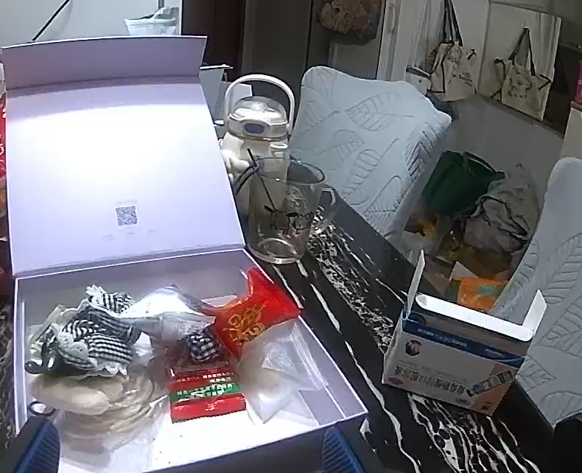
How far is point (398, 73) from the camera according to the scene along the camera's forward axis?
6.531 ft

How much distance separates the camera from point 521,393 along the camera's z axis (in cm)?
41.2

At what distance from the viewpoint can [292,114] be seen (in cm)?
60.7

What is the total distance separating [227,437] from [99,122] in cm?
33.3

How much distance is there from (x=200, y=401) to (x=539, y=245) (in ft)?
1.931

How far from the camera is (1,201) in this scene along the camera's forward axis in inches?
14.49

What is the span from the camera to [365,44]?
7.154 feet

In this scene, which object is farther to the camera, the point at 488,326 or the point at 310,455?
the point at 488,326

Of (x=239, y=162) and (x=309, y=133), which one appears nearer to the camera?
(x=239, y=162)

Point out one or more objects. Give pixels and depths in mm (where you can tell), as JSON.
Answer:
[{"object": "clear plastic pouch", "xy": [281, 373]}, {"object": "flat red-and-green sachet", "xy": [205, 392], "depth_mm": 327}, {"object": "red foil packet", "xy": [254, 313], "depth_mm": 342}, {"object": "white box", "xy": [189, 470], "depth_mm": 225}, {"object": "black-and-white checked cloth", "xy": [84, 340], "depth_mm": 269}, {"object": "open blue-and-white carton", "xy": [457, 351], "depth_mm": 359}]

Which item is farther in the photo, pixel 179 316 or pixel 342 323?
pixel 342 323

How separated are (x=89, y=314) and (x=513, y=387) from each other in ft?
1.356

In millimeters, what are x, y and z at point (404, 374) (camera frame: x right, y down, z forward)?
(104, 117, 379)

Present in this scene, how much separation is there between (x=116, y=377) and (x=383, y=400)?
22.6 centimetres

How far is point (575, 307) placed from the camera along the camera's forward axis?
58.1 cm

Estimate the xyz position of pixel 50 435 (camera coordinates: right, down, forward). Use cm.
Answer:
(-5.9, 4.9, 9.3)

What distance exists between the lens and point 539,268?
2.120ft

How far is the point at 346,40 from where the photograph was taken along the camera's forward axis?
237.8 centimetres
